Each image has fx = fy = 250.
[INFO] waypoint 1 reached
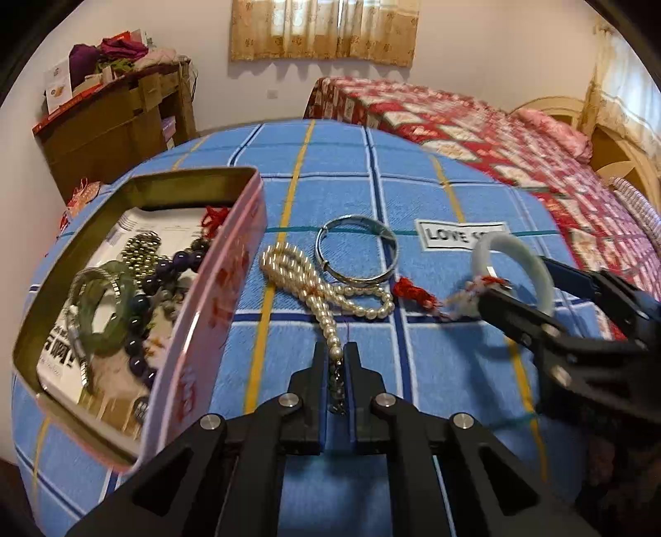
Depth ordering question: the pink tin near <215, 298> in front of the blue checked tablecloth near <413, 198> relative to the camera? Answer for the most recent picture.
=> Yes
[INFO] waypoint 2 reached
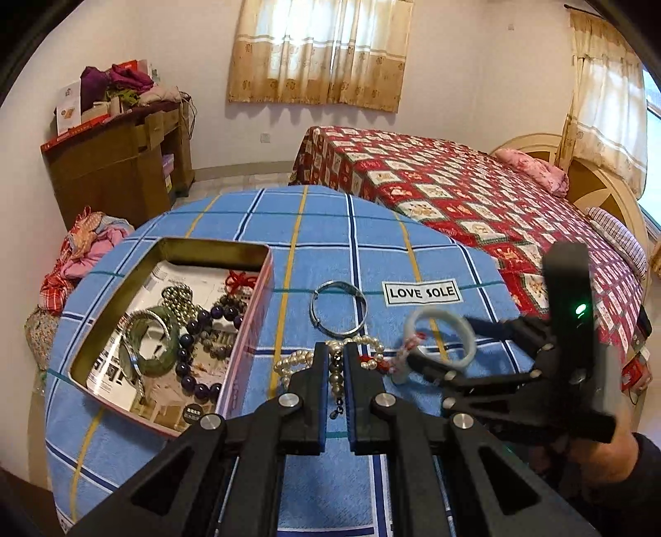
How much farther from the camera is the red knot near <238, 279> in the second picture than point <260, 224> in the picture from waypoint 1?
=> 3.3 inches
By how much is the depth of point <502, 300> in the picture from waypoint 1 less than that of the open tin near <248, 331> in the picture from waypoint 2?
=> 3.1 inches
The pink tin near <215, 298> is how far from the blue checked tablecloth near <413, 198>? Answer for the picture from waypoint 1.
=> 7.4 inches
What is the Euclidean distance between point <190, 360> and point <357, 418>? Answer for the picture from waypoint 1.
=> 2.8 inches
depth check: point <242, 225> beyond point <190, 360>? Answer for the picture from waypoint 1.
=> Yes
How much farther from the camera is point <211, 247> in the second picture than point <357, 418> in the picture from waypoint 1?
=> 7.2 inches
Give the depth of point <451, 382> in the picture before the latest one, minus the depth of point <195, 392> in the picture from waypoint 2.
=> -1.6 inches
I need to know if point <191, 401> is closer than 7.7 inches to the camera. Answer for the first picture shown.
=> Yes
